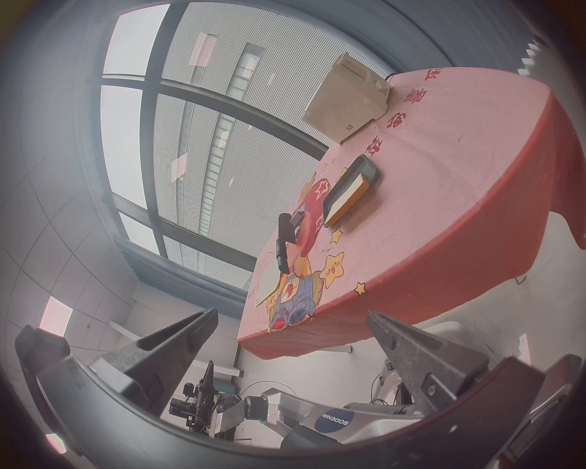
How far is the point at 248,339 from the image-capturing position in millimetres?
568

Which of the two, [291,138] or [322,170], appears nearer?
[322,170]

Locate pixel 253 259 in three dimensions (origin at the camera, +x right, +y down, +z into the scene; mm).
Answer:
(-470, 295, 1857)

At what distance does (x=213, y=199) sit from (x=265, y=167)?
23.01 inches

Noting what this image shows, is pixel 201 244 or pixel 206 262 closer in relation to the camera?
pixel 201 244

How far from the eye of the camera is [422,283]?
16.1 cm

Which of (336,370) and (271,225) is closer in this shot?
(336,370)

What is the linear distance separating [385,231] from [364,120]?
0.322 m

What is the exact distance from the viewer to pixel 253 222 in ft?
4.799

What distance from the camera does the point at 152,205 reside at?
135.4 cm

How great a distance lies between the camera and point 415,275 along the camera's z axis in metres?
0.151

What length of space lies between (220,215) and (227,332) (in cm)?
291.3

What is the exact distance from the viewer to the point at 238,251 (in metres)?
1.825

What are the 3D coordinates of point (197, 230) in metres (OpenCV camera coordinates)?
(-1.081, -0.044, 1.629)

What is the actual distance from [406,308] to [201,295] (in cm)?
272.8

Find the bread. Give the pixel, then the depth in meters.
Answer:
(348, 198), 0.242 meters

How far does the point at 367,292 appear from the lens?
0.608ft

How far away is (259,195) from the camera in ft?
4.071
